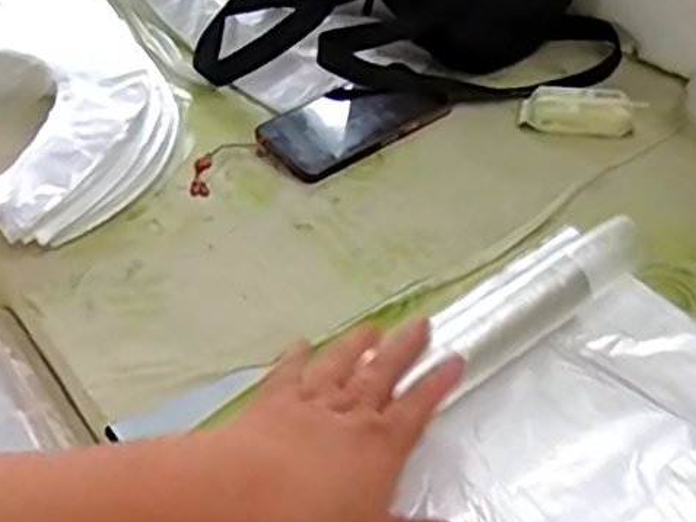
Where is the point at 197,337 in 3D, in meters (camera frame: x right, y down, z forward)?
(-0.101, 0.052, 0.586)

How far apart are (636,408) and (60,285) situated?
15.65 inches

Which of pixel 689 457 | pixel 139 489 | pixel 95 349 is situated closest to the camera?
pixel 139 489

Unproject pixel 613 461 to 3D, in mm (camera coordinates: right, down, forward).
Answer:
(147, 111, 480)

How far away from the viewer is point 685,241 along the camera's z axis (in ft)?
2.050

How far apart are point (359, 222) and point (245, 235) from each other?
8.6 centimetres

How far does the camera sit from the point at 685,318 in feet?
1.861

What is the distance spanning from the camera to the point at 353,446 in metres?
0.413

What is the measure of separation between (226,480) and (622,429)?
0.825ft

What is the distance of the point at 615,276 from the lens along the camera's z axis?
55.9 centimetres

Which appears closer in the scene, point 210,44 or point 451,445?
point 451,445

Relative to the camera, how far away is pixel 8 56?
2.566 ft

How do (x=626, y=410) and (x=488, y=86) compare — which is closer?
(x=626, y=410)

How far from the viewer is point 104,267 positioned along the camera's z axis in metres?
0.636

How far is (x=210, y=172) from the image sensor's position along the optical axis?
71.7 centimetres

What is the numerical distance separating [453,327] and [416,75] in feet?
1.145

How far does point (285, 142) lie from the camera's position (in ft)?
2.376

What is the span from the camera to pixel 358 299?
59.9 cm

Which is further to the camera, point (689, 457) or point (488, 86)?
point (488, 86)

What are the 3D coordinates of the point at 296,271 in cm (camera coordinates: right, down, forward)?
(-3.7, 0.8, 62.5)

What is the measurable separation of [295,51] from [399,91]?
9.9cm

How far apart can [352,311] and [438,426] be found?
0.118m

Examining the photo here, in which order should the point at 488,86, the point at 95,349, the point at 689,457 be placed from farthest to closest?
the point at 488,86 → the point at 95,349 → the point at 689,457
